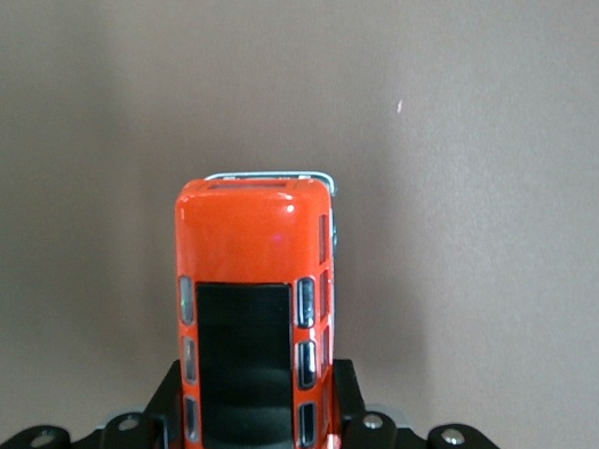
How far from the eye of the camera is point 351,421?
0.119 m

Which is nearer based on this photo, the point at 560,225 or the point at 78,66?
the point at 560,225

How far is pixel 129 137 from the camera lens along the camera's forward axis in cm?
18.4

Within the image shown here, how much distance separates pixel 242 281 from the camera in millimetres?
120

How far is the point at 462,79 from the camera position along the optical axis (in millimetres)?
163

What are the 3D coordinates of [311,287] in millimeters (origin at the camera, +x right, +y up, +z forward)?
(3, -17, 122)

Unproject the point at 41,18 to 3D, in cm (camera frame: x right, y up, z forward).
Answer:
(-11.2, 8.9, 18.6)

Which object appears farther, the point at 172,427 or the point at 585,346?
the point at 585,346

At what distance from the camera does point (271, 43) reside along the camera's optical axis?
6.77 inches

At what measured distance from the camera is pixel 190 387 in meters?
0.127

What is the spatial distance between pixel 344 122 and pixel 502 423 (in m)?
0.129

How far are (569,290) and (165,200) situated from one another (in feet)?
0.524

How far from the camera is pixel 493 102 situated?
0.162m

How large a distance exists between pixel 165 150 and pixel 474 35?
12.8cm

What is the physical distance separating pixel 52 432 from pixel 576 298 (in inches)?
6.80

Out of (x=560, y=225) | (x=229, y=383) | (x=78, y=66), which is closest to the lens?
(x=229, y=383)

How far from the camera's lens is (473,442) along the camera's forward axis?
0.348 ft

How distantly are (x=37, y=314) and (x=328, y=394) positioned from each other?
143 millimetres

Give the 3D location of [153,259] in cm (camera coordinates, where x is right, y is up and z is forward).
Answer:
(-6.2, -1.5, 18.7)

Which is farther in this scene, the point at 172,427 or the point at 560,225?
the point at 560,225

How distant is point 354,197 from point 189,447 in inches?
4.03

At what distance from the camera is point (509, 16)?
6.23 inches

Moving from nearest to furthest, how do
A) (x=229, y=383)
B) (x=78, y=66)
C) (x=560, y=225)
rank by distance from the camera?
(x=229, y=383)
(x=560, y=225)
(x=78, y=66)
